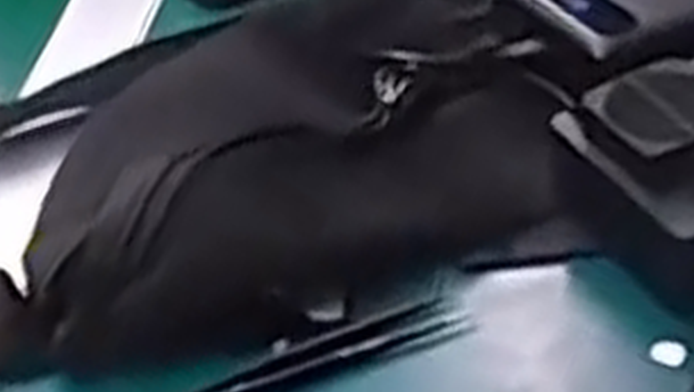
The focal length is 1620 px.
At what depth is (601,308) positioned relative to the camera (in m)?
0.519

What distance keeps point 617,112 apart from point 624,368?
8.2 centimetres

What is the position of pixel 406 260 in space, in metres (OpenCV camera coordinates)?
(0.020, 0.021, 0.533)

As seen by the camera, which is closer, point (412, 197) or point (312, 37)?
point (412, 197)

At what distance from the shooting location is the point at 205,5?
699 mm

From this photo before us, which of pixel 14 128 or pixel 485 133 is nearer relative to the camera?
pixel 485 133

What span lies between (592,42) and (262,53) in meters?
0.124

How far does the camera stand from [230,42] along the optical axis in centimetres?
60.6

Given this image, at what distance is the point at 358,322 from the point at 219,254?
4.9cm

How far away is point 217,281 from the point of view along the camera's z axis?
1.670 ft

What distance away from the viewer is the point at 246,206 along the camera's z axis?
520 millimetres

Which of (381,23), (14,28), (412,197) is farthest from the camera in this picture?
(14,28)

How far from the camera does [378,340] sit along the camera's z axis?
19.86 inches

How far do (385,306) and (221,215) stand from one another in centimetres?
6.0

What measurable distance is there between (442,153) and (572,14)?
7.3 centimetres

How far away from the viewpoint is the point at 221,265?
50.9 centimetres

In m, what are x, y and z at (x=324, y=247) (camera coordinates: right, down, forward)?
(-0.007, 0.017, 0.524)

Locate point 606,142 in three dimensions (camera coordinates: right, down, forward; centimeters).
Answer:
(8.2, -1.7, 51.1)

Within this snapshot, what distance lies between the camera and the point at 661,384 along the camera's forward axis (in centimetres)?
47.9

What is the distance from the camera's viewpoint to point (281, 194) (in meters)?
0.531

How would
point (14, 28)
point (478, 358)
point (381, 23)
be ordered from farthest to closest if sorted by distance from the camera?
point (14, 28) > point (381, 23) > point (478, 358)

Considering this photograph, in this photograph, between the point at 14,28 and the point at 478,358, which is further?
the point at 14,28

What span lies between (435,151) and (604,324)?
93 mm
